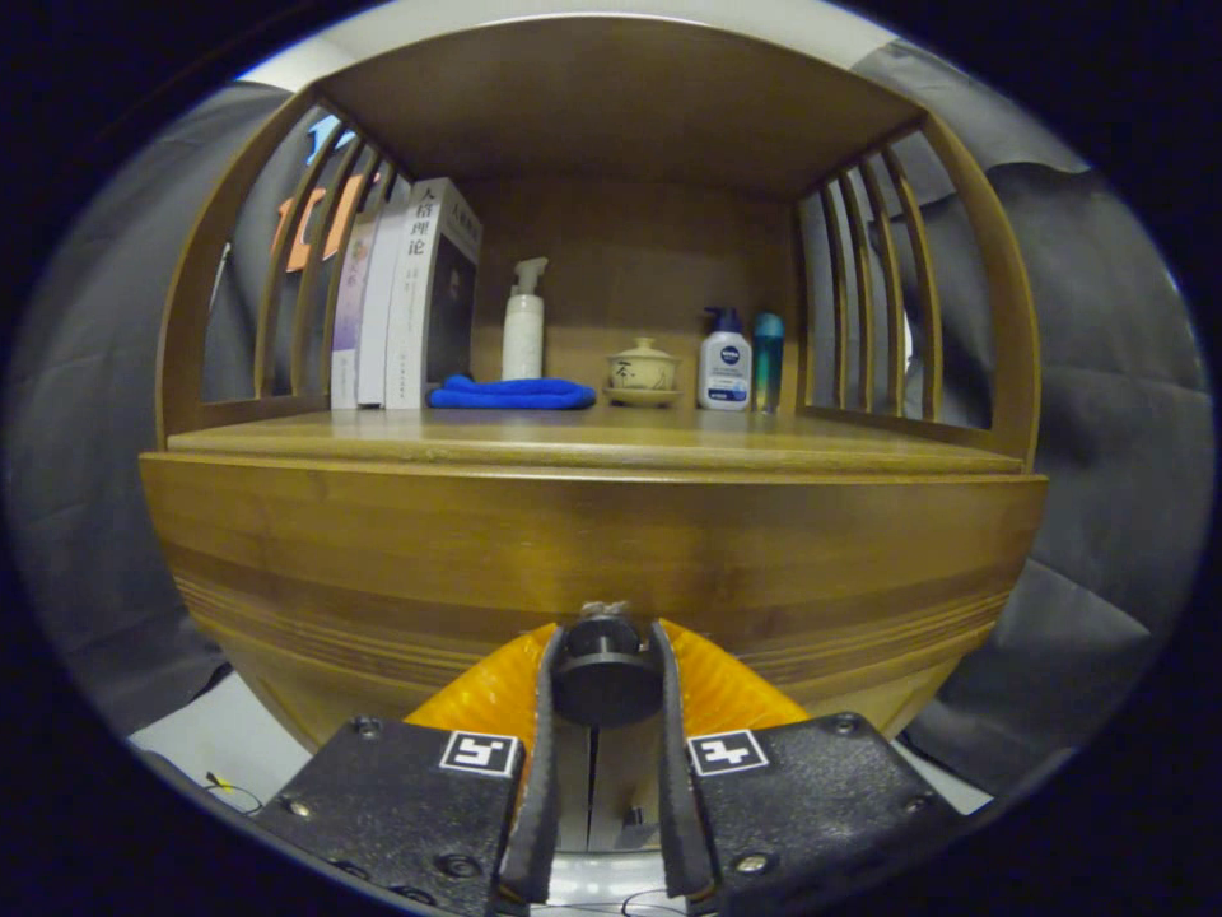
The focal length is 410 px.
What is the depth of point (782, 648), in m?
0.16
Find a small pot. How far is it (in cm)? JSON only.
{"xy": [638, 367], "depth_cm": 40.7}
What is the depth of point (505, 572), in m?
0.15
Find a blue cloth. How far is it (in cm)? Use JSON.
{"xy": [519, 392], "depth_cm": 34.0}
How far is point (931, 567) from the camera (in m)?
0.16
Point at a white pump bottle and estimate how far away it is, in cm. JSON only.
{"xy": [526, 307], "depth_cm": 41.2}
